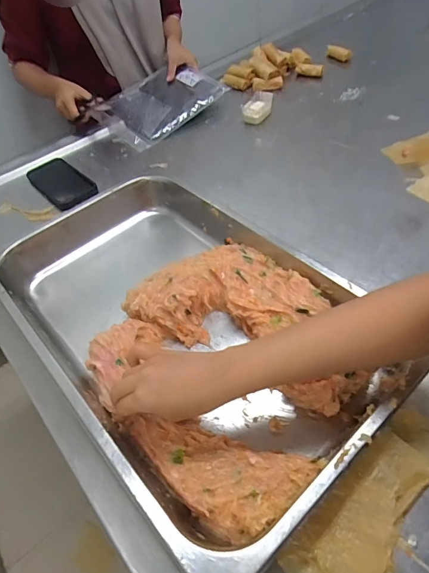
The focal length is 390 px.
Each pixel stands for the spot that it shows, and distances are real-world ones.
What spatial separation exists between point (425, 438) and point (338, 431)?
8.5 cm

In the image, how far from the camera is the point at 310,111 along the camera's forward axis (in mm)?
876

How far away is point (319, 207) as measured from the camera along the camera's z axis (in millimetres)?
660

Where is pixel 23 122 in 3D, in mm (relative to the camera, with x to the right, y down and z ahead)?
(-556, -477, 1145)

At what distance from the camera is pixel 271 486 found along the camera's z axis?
1.156ft

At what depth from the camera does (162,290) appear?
0.51 meters

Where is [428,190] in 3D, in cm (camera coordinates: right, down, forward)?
(36.2, -16.2, 65.3)

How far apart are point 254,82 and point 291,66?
12.3cm

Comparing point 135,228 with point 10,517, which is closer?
point 135,228

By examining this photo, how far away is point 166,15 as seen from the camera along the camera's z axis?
37.95 inches

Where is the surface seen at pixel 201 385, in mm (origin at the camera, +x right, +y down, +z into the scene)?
(-12, 90, 358)

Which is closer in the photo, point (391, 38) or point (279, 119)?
point (279, 119)

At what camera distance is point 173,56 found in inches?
36.98

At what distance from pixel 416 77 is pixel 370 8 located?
10.01 inches

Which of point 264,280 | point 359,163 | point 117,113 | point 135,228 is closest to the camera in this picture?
point 264,280

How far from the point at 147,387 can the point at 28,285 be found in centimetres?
32.2

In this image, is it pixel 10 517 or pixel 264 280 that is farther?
pixel 10 517

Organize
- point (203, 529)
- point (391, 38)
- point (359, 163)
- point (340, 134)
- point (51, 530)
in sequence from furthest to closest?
point (391, 38)
point (51, 530)
point (340, 134)
point (359, 163)
point (203, 529)

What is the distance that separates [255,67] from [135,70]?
29.3cm

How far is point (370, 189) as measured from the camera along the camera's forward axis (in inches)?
26.70

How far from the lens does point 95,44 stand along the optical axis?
896 mm

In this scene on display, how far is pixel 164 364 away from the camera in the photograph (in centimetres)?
37.0

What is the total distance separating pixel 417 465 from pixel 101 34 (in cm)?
101.0
